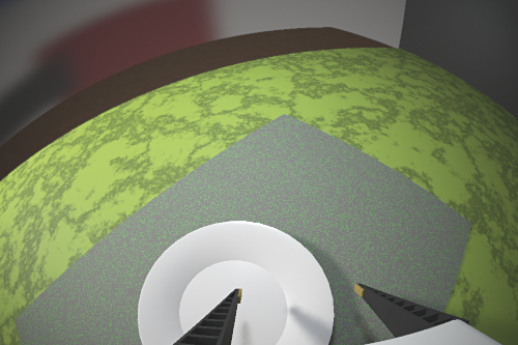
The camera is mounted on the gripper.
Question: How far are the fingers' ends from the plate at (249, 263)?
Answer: Approx. 5.8cm

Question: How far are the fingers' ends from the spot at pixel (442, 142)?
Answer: Approx. 37.8cm

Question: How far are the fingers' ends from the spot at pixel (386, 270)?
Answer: Approx. 9.5cm

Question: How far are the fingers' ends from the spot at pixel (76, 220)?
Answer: Approx. 30.6cm

